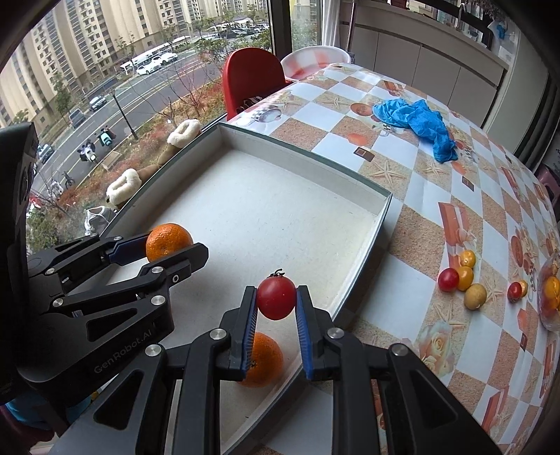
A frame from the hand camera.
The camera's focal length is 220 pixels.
**Question:** Less than 60 cm from the camera: is that where the crumpled blue glove @ (418, 121) is?
**Answer:** yes

**Question:** Guess how far the cherry tomato @ (275, 296) is from the lens. Report lengths in centimetres.
**Answer:** 11.0 cm

**Question:** What's the depth to the surface at (363, 156) in centimetres?
**Answer:** 24.0 cm

**Question:** camera to the surface at (207, 104) distance pls
Report lengths in centimetres.
**Answer:** 198.7 cm

**Question:** Of the surface at (232, 406) and the surface at (237, 185), which lies nearer to the camera?
**Answer:** the surface at (232, 406)

**Question:** Estimate how far from the lens the checked tablecloth @ (413, 224) is. Report lengths in centimetres.
**Answer:** 19.1 cm

**Question:** What's the range from the camera to the surface at (221, 221) in centimetres?
**Answer:** 20.0 cm

**Question:** need distance the cherry tomato @ (275, 296) to the crumpled blue glove @ (418, 121)
Report lengths in centimetres.
**Answer:** 34.4 cm

